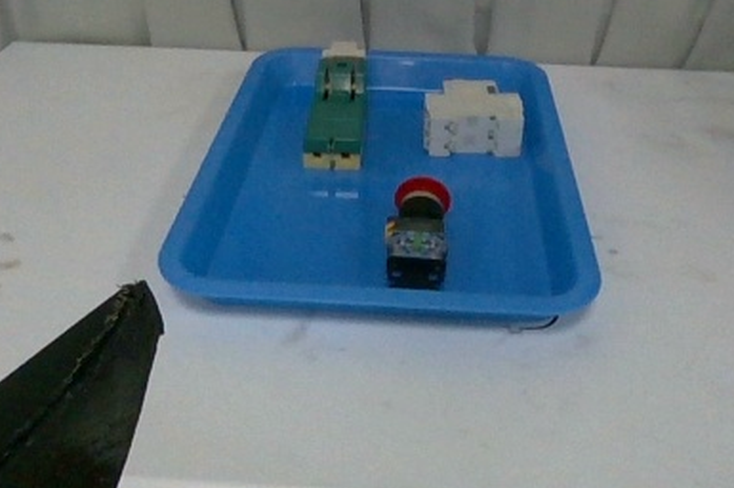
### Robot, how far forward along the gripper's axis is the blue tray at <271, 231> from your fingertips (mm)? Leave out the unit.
345

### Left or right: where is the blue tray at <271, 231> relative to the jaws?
left

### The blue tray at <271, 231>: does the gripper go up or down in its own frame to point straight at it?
down

